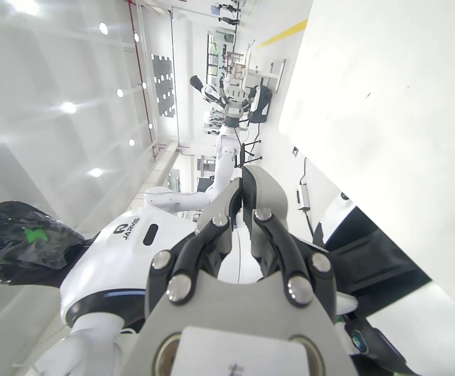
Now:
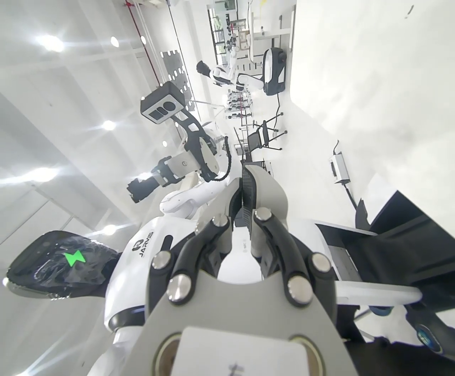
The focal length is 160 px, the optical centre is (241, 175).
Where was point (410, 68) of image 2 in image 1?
[368, 125]
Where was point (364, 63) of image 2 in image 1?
[340, 116]
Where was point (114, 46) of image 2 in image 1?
[102, 32]
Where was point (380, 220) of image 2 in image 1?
[334, 239]
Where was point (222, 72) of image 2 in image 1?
[213, 91]
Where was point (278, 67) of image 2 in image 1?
[263, 101]
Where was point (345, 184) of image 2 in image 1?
[306, 211]
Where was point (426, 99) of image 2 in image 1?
[375, 144]
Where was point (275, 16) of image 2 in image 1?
[267, 62]
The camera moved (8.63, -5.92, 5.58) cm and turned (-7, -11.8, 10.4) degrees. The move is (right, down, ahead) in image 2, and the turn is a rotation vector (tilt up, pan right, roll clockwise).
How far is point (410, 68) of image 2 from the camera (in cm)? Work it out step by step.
Match in image 1: (368, 125)
Lens distortion: small
Corrected for the turn = (368, 125) rotated by (7, 11.8, -10.4) degrees = (427, 55)
Shift in x = 427 − 410 = 17 px
Pixels from centre = 427 − 241 = 186 px
Depth = (focal length × move right − pixels from centre × move ahead) / shift = (160 × 8.63 − 186 × 5.58) / 17 = (1380.8 − 1037.88) / 17 = 342.92 / 17 = 20.2 cm
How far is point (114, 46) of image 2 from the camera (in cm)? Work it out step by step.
Match in image 1: (102, 32)
Lens distortion: small
Corrected for the turn = (102, 32) rotated by (7, 11.8, -10.4) degrees = (119, 45)
Shift in x = 119 − 114 = 5 px, too small to triangulate
Depth by eye ≈ 507.2 cm
